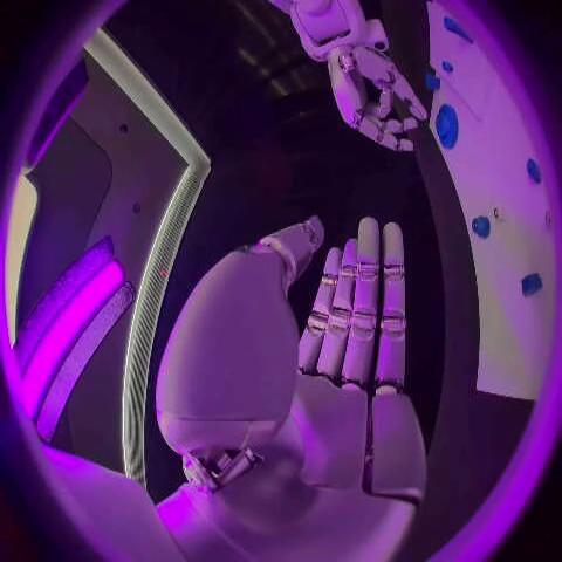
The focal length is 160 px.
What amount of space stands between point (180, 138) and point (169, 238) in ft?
2.496

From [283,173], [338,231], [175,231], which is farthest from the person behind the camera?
[175,231]

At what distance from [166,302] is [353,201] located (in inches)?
59.08

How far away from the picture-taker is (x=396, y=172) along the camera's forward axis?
651 mm

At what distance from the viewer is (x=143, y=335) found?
102.8cm

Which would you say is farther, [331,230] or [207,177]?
[207,177]

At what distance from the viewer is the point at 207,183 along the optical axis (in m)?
1.370

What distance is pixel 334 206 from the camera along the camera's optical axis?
753mm

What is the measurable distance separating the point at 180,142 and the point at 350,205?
152.6 centimetres

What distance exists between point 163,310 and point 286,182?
130.5 centimetres

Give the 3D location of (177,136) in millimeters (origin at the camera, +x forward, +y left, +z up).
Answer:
(1024, 963, 1059)

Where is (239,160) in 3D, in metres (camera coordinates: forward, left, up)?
(1.232, 0.386, 0.856)

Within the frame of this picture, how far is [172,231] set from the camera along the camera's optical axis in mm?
1254

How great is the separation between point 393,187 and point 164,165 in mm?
1780

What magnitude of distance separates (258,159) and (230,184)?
0.919 feet

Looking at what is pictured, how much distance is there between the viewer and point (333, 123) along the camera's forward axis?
36.40 inches

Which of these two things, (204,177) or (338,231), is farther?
(204,177)

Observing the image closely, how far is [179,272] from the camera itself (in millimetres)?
1175

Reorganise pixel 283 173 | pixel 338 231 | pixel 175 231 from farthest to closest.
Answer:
pixel 175 231, pixel 283 173, pixel 338 231

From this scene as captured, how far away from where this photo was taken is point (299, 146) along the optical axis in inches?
38.53

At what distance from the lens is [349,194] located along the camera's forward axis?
0.737 meters

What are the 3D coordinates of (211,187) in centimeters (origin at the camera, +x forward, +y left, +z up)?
(130.7, 67.1, 70.1)

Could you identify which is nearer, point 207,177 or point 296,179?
point 296,179
